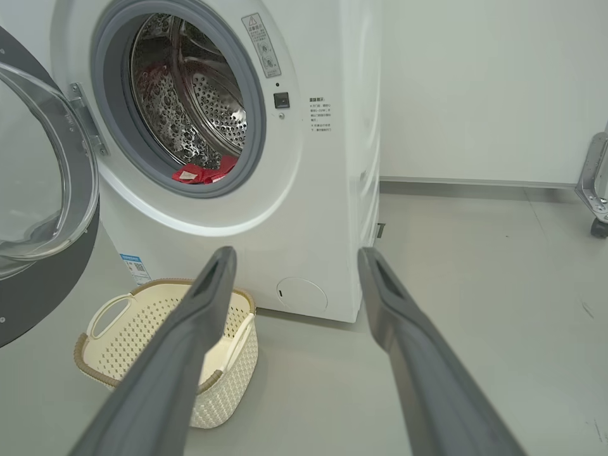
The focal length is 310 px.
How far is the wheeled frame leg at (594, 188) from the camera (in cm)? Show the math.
True size: about 23.8 cm
Opposite edges: (590, 143), (599, 237)
Size in the image = sqrt((599 - 590)^2 + (237 - 143)^2) = 94 px
Distance = focal length * true size / size in the image = 310 * 23.8 / 94 = 78.5 cm
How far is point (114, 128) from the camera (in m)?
0.551
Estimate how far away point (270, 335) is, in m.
0.646
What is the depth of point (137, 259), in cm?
72.8
